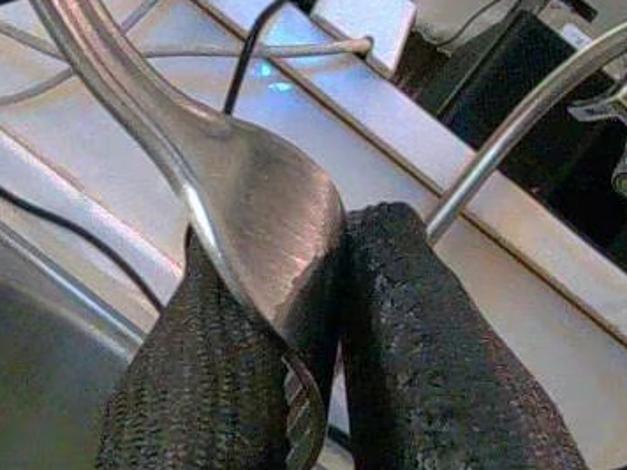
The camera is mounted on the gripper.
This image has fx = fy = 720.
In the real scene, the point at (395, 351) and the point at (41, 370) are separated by 14.8 in, point to point.
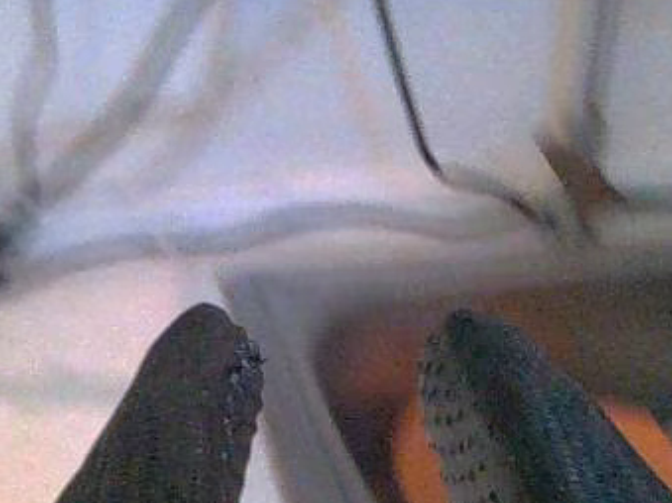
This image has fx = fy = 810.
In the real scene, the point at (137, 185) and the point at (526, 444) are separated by 20.0 in, point to point.
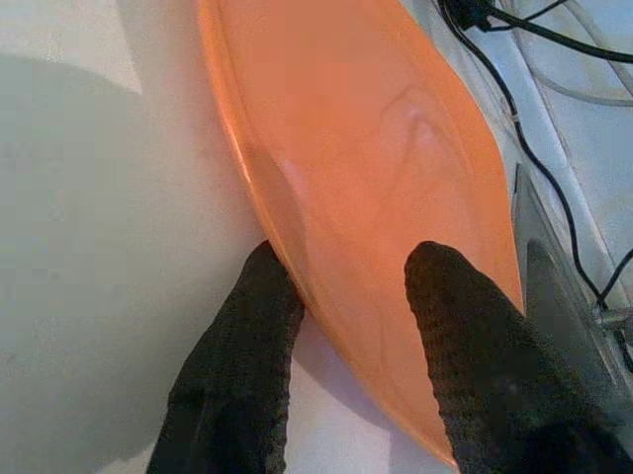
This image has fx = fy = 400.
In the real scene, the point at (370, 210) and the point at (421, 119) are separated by 3.7 in, point to point.
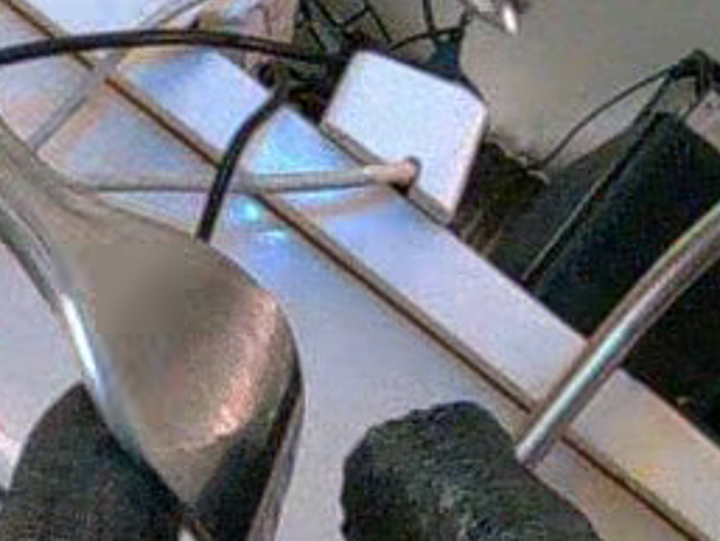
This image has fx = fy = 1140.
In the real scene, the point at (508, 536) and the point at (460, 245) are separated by 17.3 in, point to point.
